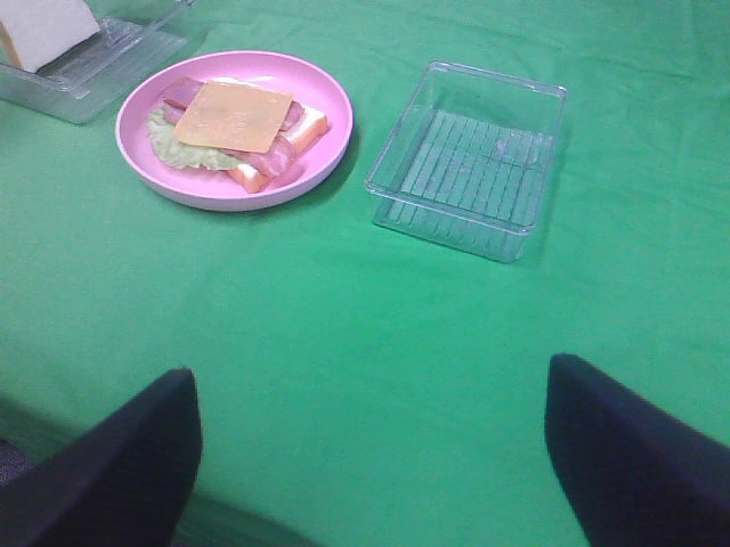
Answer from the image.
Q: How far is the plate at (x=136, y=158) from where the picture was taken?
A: about 48.3 centimetres
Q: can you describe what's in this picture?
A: a pink plate with bread, lettuce, meat and a cheese slice sits on a green surface next to an empty clear container, with another clear container holding bread in the corner and dark gripper fingers at the bottom.
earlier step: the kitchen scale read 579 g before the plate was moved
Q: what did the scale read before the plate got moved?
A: 579 g
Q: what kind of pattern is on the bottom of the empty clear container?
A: parallel ridges or lines
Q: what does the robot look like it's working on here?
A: making a sandwich
